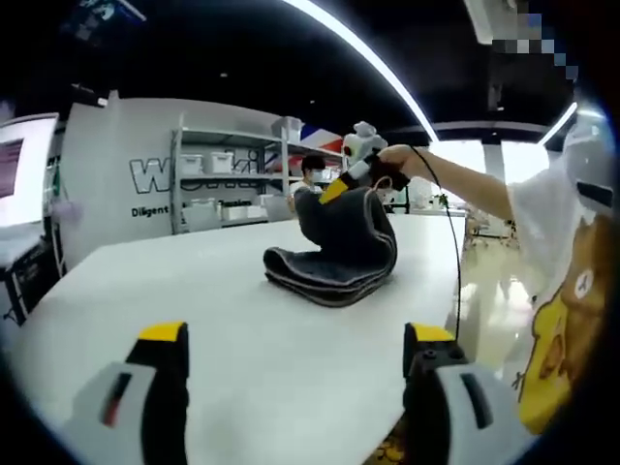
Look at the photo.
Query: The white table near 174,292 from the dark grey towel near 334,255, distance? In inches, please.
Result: 11.6
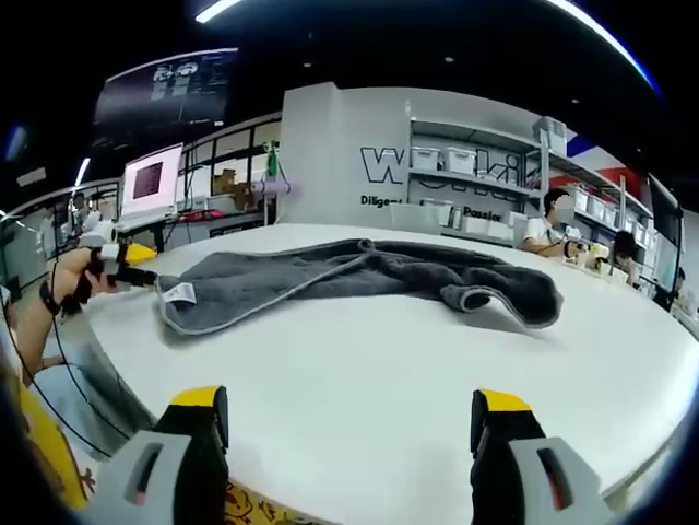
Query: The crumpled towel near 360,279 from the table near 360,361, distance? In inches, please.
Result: 6.7
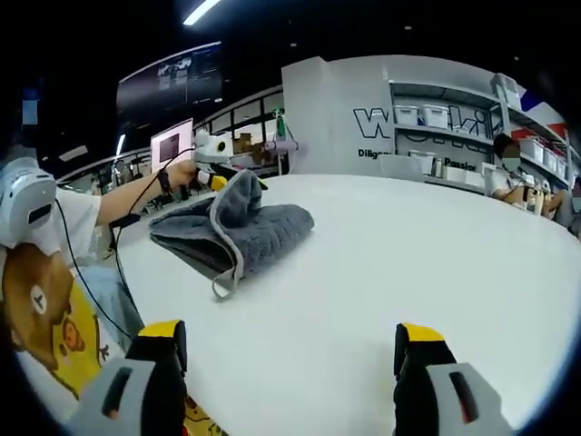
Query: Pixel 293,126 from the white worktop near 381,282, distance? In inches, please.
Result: 122.8
